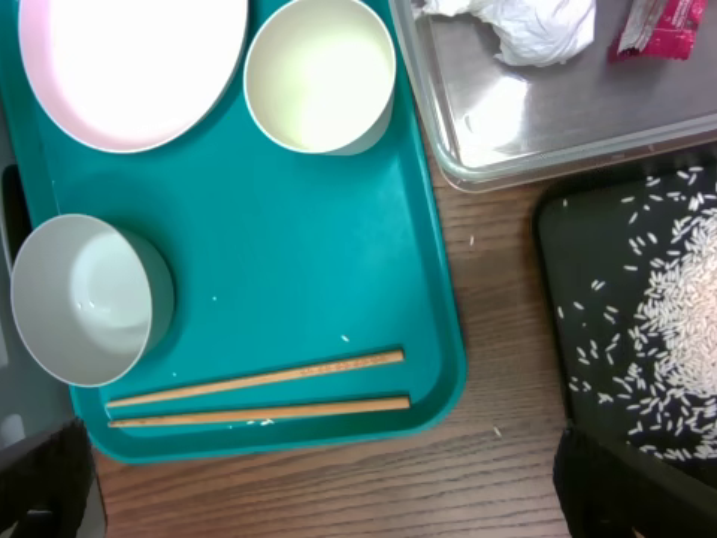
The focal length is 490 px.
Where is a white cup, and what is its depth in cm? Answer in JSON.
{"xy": [320, 59], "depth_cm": 24.1}
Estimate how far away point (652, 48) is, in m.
0.23
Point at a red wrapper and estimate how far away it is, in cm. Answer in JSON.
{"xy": [659, 35], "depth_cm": 22.8}
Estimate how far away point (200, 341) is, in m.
0.36
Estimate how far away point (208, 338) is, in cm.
36.1
